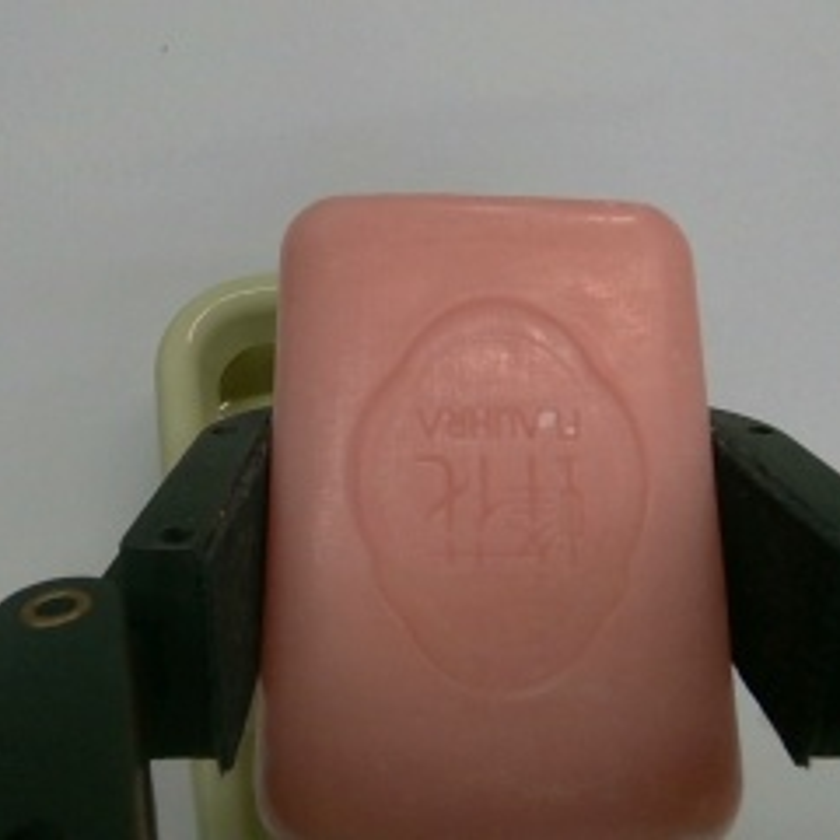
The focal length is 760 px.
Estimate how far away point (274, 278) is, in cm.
15.5
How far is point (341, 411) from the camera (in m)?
0.08
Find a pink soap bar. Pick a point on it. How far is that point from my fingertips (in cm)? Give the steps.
Where the fingertips would meet: at (471, 463), depth ≈ 11.2 cm
Pink soap bar: at (498, 670), depth ≈ 7.7 cm
Ahead = object depth - fingertip depth = 7.7 - 11.2 = -3.5 cm
Right of the fingertips ≈ -0.1 cm
Down from the fingertips ≈ 1.9 cm
Distance = √(ahead² + right² + down²) = √((-3.5)² + (-0.1)² + 1.9²) = 4.0 cm
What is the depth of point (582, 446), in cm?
8.2
